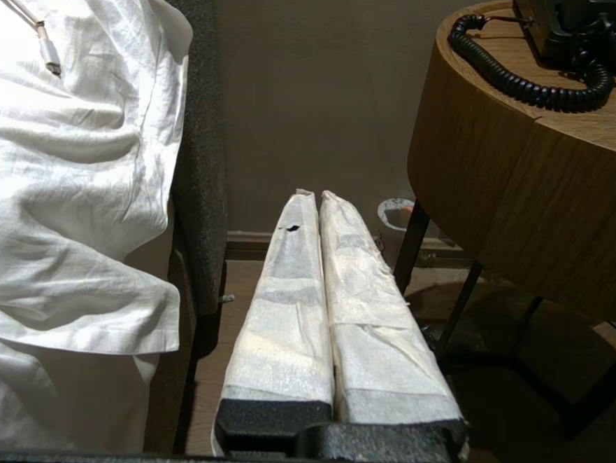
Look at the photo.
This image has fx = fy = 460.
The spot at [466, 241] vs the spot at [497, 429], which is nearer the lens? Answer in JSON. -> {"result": "spot at [466, 241]"}
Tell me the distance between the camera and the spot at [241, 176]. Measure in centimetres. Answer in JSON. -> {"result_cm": 90.7}
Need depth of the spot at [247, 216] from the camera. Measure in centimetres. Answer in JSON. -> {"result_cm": 98.4}
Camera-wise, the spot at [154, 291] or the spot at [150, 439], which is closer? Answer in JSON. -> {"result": "spot at [154, 291]"}
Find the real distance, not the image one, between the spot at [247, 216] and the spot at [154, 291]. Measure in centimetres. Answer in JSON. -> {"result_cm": 68.0}
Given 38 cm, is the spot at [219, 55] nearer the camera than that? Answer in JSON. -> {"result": false}
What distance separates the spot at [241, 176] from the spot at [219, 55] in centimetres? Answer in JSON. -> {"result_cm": 25.2}
